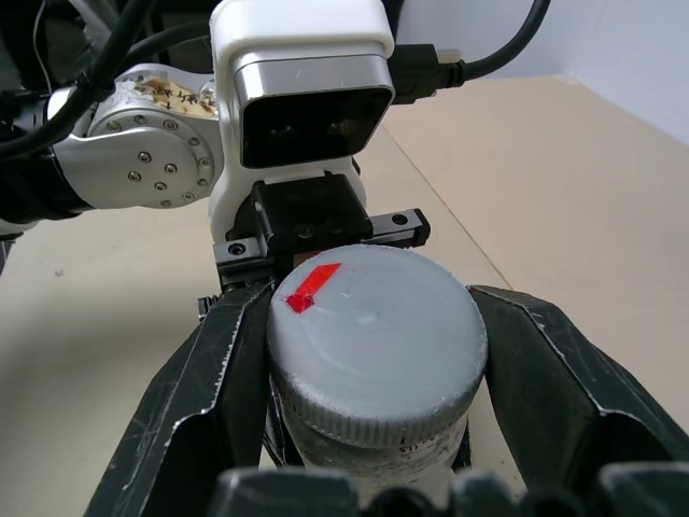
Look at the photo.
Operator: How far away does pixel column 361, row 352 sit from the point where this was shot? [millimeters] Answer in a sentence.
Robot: Measured from the camera, pixel column 361, row 352 is 84 mm away.
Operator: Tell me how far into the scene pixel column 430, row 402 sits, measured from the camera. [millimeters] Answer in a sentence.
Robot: Pixel column 430, row 402 has a depth from the camera of 77 mm.
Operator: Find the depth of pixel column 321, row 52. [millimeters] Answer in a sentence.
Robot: The estimated depth of pixel column 321, row 52 from the camera is 103 mm.
